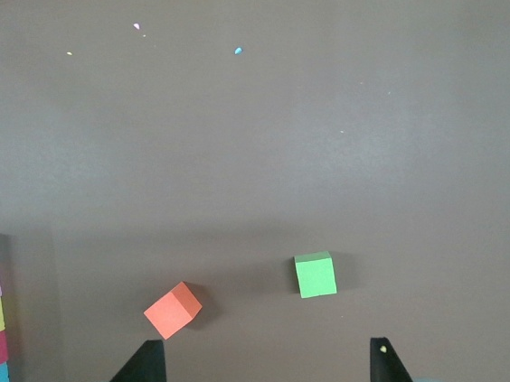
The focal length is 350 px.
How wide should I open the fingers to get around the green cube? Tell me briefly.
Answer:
About 2.3 in, judging by the image.
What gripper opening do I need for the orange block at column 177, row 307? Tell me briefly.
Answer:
Something like 3.1 in.
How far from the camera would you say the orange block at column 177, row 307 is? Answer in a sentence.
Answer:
The depth is 22.6 in.
